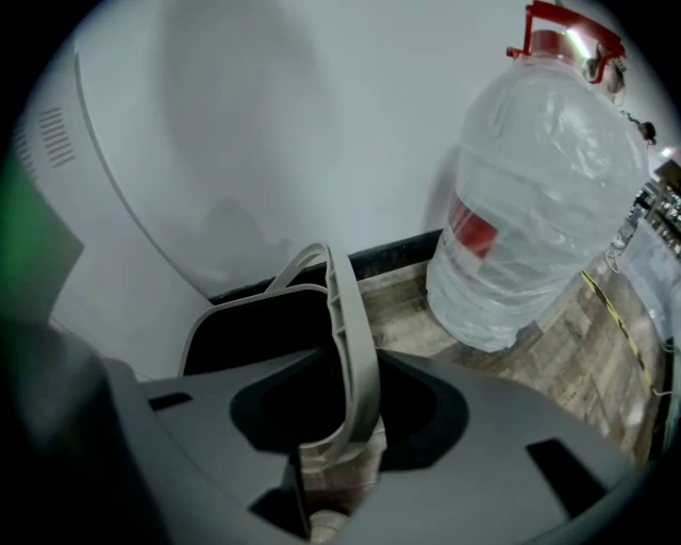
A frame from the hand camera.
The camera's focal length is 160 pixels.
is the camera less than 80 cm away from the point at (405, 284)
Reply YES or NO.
YES.
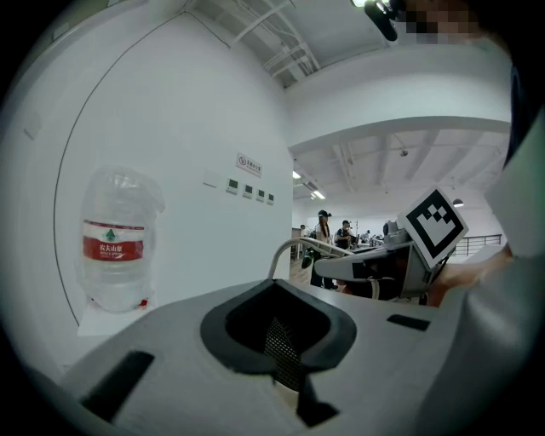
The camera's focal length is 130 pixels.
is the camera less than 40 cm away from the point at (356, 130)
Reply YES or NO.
NO.
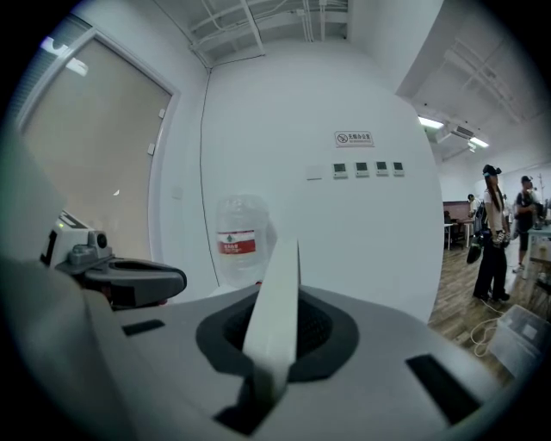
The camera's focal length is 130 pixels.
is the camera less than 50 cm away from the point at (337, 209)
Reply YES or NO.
NO.
